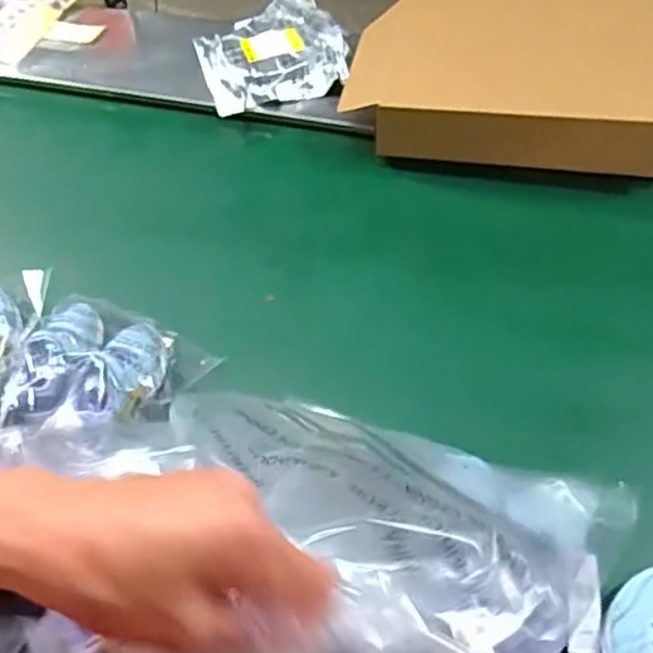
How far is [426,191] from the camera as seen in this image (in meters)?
0.931

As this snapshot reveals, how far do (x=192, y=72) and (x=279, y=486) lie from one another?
32.79 inches

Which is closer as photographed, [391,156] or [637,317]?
[637,317]

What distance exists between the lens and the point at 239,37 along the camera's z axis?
3.494 ft

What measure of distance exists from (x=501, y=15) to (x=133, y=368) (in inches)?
24.43

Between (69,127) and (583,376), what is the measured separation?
0.825 m

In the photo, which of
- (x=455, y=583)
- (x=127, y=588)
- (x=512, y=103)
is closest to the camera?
(x=127, y=588)

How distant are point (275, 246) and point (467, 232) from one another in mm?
242

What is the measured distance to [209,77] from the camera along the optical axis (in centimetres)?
103.3

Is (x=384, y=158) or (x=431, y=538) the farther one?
(x=384, y=158)

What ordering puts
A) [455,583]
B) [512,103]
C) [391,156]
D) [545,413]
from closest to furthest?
[455,583], [545,413], [512,103], [391,156]

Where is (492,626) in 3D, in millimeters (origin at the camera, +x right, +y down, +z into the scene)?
(84, 155, 381)

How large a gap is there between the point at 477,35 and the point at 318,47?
0.263 meters

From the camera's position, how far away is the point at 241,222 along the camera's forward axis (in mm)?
948

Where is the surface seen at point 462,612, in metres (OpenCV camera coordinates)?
(0.068, 0.146, 0.376)

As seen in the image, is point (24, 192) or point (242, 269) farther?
point (24, 192)

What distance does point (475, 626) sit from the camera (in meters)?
0.377

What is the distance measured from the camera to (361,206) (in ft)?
3.089

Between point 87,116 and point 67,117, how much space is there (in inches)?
1.40

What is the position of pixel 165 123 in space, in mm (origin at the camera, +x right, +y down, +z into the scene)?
(-248, -310, 1049)

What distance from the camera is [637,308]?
776 mm

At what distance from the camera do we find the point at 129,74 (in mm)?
1102

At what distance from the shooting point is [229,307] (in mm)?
876
